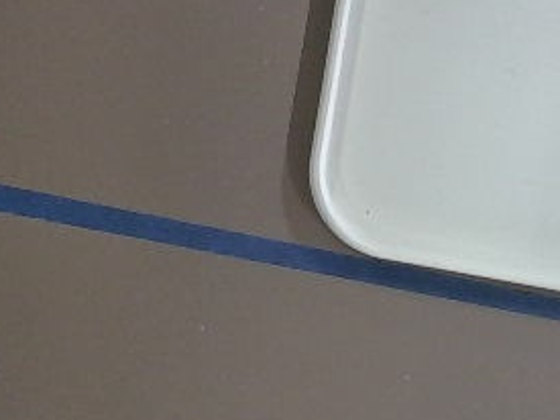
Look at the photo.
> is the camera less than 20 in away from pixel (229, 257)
Yep.
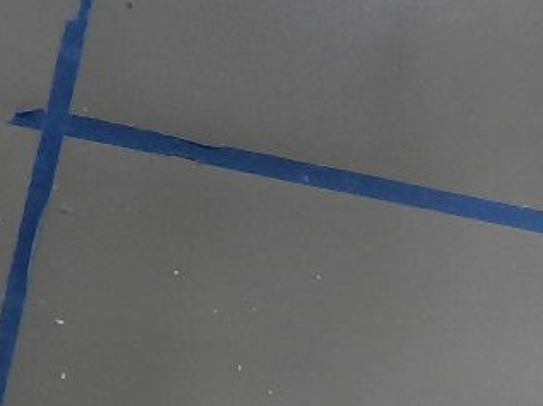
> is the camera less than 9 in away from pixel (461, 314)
Nope.
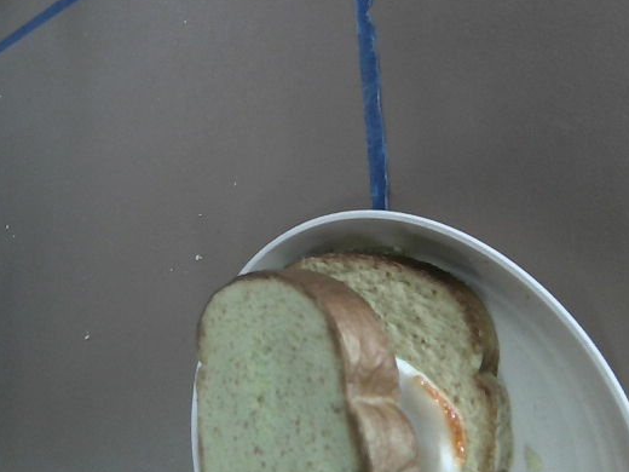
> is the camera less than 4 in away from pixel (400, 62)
Nope.
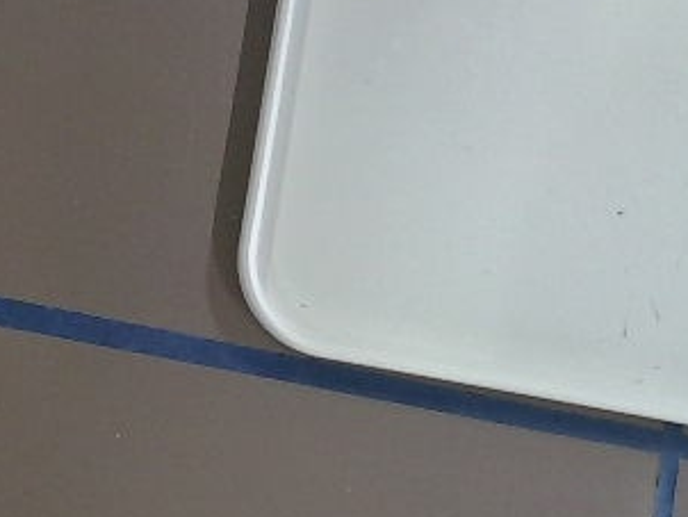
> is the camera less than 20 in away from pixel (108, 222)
Yep.
